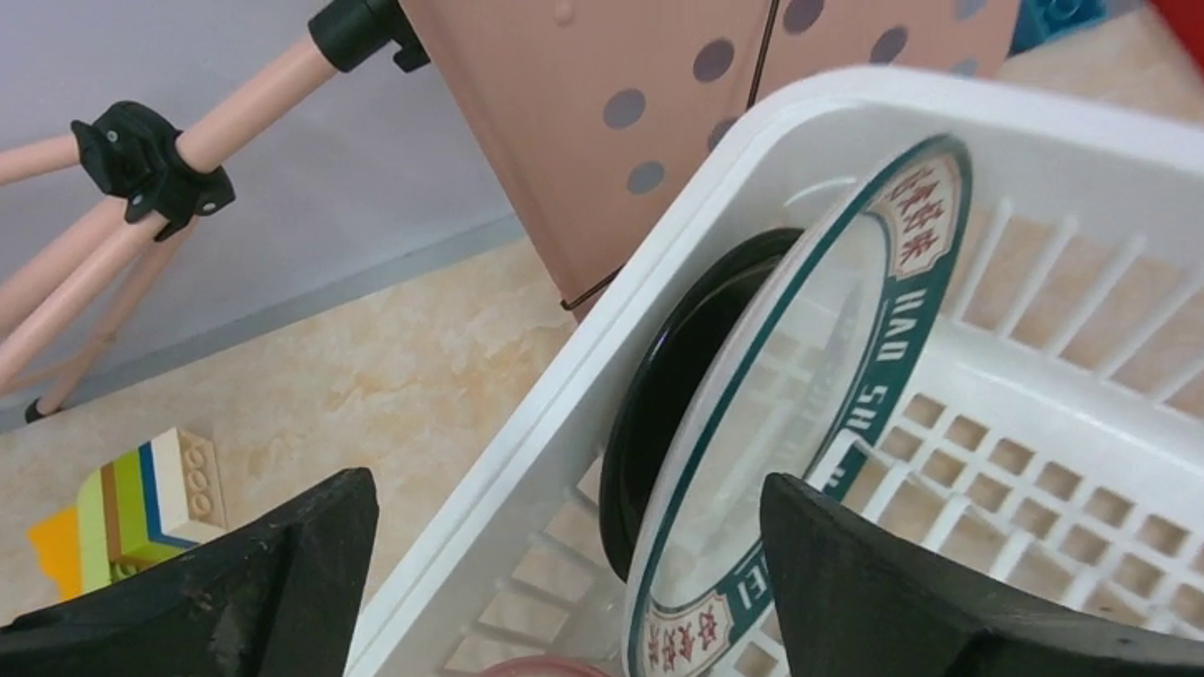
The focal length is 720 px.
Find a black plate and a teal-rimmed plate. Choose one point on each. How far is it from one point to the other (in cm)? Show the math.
Black plate: pixel (704, 316), depth ≈ 24.0 cm
Teal-rimmed plate: pixel (817, 358), depth ≈ 26.3 cm
Offset in the image plane ≈ 4.8 cm
Depth offset = 26.3 - 24.0 = 2.3 cm
Straight-line distance = √(offset in the image plane² + depth offset²) = √(4.8² + 2.3²) = 5.3 cm
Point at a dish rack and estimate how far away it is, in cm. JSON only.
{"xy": [1071, 428], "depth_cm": 30.7}
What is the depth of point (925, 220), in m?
0.246
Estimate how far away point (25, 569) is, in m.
0.469
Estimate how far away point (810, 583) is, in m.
0.118
